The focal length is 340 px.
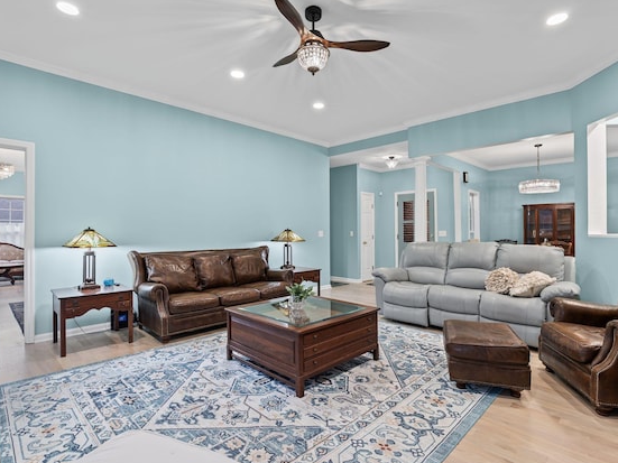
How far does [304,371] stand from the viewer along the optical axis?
2.47 metres

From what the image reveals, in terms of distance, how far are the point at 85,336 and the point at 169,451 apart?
353cm

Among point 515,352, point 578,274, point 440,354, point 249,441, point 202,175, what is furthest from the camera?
point 202,175

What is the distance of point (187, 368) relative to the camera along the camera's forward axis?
2954 millimetres

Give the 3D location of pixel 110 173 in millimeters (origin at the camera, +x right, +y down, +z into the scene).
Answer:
(-2385, -701, 4153)

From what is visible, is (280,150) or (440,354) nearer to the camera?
(440,354)

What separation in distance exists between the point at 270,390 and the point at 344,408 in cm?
58

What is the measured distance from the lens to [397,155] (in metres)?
6.96

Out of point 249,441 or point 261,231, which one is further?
point 261,231

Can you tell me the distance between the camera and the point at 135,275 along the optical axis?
416 centimetres

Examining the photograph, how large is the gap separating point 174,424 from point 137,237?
287cm

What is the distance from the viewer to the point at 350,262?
7.83 meters

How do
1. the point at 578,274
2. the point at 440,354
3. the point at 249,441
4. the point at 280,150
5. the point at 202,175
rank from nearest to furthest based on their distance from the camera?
the point at 249,441, the point at 440,354, the point at 578,274, the point at 202,175, the point at 280,150

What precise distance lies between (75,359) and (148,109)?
3.05m

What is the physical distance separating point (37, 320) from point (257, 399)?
9.34 feet

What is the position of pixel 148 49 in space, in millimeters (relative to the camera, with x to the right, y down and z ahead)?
(-1553, -1761, 3355)

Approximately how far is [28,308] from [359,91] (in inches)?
177

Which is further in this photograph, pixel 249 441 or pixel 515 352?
pixel 515 352

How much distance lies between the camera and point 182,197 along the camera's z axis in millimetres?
4792

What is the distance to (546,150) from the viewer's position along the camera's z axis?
702 cm

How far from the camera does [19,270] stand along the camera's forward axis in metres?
7.73

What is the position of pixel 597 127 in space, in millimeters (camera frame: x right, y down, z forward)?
(3266, -1181, 3850)

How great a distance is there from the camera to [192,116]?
4.89 m
